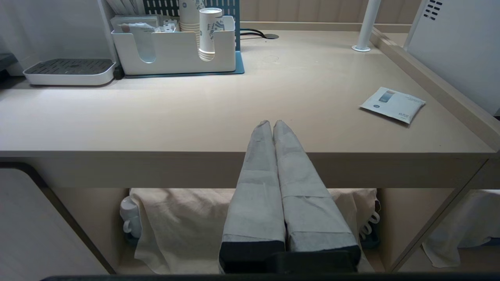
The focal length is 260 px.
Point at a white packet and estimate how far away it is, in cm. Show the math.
Location: (389, 102)
Edges: (371, 96), (416, 112)
Span in pixels = sqrt((416 - 371)^2 + (112 - 96)^2) = 48 px
Physical span: about 9.4 cm
Distance from the camera = focal length * physical span / span in pixels = 260 * 9.4 / 48 = 50.9 cm
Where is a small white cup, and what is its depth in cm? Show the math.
Location: (211, 14)
Edges: (200, 30), (223, 30)
Span in pixels = 223 - 200 = 23 px
Physical span: about 5.4 cm
Distance from the camera = focal length * physical span / span in pixels = 260 * 5.4 / 23 = 61.0 cm
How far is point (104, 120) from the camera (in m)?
0.488
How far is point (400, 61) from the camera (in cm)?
69.8
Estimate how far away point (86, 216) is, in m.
0.604
